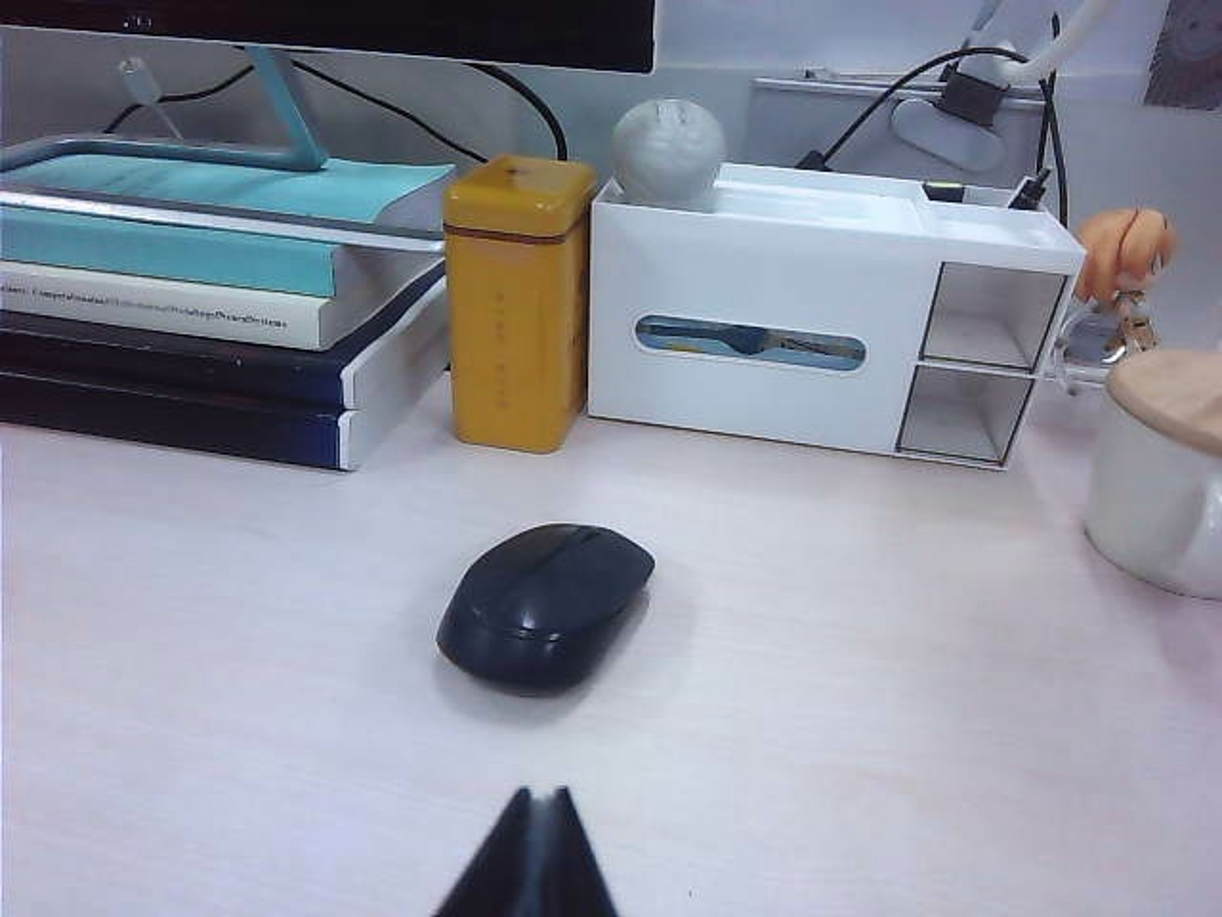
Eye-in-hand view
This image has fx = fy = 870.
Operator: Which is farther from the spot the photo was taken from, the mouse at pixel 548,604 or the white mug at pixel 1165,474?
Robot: the white mug
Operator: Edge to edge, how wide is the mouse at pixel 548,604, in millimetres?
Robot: 61mm
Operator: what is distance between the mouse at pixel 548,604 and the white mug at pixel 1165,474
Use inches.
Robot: 10.1in
